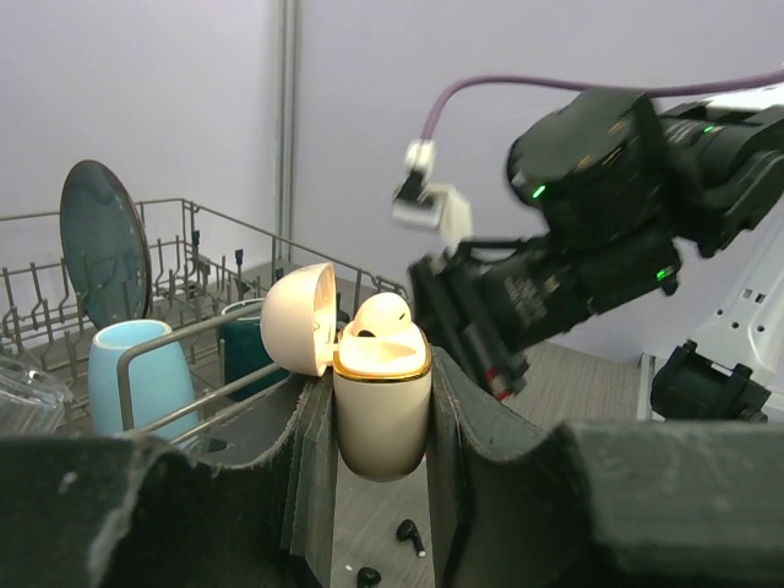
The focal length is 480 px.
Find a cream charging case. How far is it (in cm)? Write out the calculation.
Position in the image: (381, 404)
Endpoints: (296, 270), (424, 452)
Apparent size = √((424 - 296)² + (452 - 270)²) = 223 px
True size ≈ 5.2 cm
Distance from the camera = focal length · true size / apparent size = 480 · 5.2 / 223 = 11.2 cm
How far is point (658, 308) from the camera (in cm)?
73.7
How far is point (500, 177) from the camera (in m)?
0.775
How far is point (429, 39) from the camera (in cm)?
77.1
